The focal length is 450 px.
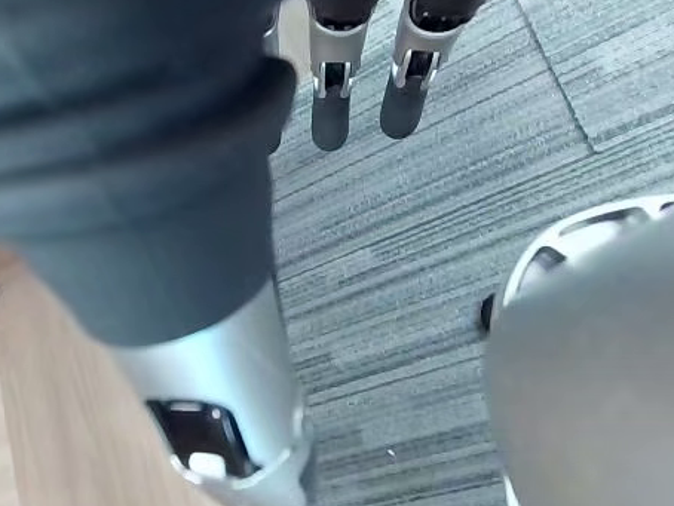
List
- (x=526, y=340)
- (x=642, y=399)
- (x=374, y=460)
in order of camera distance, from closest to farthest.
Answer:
1. (x=642, y=399)
2. (x=526, y=340)
3. (x=374, y=460)

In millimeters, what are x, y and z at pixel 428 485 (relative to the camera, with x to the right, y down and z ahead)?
(110, 289, 591)

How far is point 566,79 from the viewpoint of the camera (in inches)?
22.93

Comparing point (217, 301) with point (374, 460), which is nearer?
point (217, 301)

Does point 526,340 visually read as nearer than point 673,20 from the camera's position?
Yes

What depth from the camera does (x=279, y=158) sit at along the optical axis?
0.681m

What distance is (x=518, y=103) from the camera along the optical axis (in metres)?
0.595

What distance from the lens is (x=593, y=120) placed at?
0.572m

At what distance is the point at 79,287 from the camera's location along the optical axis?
68 mm

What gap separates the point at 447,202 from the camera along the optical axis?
0.610 m

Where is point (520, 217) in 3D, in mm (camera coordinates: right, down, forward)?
(219, -44, 585)

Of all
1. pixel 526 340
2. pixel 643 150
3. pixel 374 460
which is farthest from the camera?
pixel 374 460

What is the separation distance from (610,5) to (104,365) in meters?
0.827

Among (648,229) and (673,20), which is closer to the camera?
(648,229)

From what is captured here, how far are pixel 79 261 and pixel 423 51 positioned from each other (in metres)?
0.134

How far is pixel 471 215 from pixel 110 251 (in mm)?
577

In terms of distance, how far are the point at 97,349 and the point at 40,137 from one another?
0.719 m

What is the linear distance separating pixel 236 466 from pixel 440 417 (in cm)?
53.9

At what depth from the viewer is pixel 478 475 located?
57.7 centimetres

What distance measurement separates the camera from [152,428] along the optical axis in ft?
2.073

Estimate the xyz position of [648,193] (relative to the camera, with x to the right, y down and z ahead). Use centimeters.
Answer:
(34.2, -6.7, 55.4)

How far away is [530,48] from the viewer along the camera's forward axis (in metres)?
0.596
